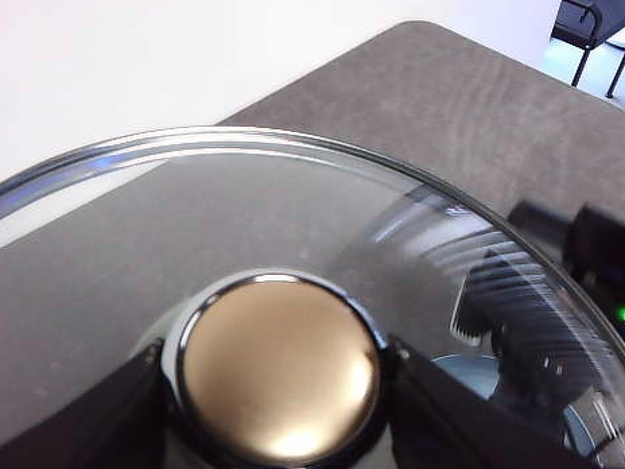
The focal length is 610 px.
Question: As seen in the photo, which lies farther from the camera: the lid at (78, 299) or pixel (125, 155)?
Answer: That would be the lid at (78, 299).

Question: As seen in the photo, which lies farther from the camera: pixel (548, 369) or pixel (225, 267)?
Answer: That would be pixel (225, 267).

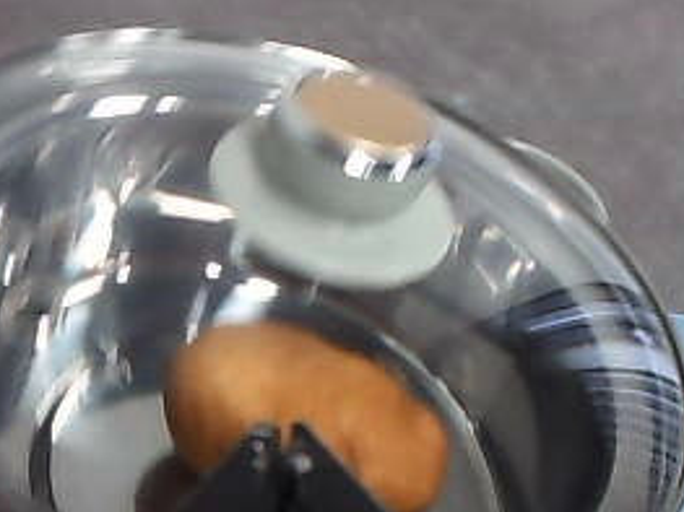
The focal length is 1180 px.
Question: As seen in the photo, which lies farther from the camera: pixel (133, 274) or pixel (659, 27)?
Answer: That would be pixel (659, 27).

